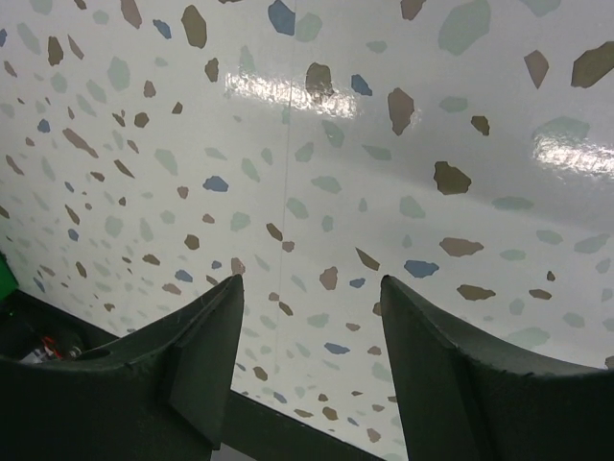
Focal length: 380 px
Q: Is the spot at pixel (350, 325) nearer than 20 inches to the camera or not?
A: yep
Q: How far away does the spot at pixel (181, 32) sit from the point where this was shot? Round it.
A: around 8 inches
Q: How far off is the spot at pixel (88, 279) from the spot at pixel (467, 161)? Round it.
A: around 14 inches
Q: Distance of the spot at pixel (318, 20) from the lens? Round it.
A: around 6 inches
Q: Give the depth of the spot at pixel (467, 161) relative to the camera. Round it.
A: around 7 inches
